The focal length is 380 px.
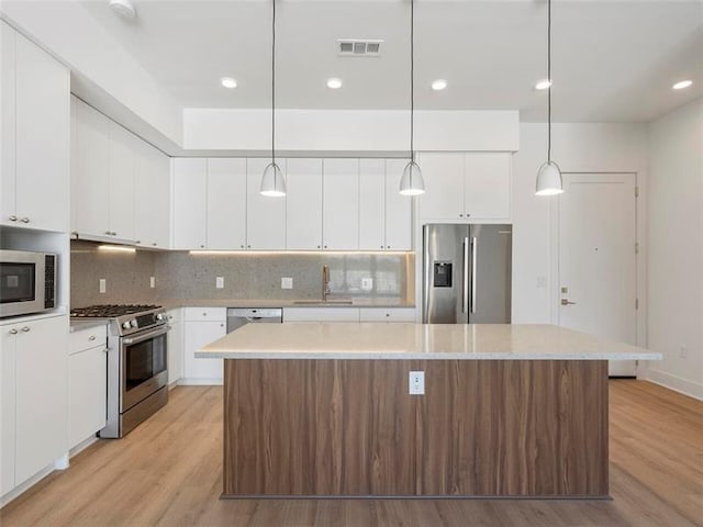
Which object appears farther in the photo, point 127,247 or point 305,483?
point 127,247

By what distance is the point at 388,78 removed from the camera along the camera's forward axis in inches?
127

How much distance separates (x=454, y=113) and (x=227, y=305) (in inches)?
122

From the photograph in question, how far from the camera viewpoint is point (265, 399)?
2.04 m

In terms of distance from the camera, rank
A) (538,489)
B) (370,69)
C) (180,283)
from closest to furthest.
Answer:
(538,489) < (370,69) < (180,283)

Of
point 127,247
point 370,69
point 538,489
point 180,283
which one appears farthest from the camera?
point 180,283

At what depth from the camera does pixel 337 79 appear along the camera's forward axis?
324 centimetres

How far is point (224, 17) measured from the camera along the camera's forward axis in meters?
2.46

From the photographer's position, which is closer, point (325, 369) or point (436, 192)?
point (325, 369)

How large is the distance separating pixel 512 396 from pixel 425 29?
7.93ft

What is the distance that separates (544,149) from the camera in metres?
4.36

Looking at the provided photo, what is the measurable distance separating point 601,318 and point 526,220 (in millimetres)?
1431

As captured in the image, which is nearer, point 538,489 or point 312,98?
point 538,489

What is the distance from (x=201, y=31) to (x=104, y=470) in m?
2.96

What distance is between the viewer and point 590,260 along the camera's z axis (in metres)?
4.36

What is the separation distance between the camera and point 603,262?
4.37 metres

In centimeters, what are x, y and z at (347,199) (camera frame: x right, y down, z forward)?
(-4, -72, 420)

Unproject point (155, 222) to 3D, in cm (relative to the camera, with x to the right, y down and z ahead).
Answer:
(-202, -42, 388)

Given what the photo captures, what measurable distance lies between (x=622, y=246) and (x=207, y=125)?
190 inches

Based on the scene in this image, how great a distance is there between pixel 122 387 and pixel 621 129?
223 inches

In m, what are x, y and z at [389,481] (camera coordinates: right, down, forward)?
(0.21, 1.19, 2.06)

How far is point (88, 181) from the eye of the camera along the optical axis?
2881mm

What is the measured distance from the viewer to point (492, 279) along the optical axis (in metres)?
3.80
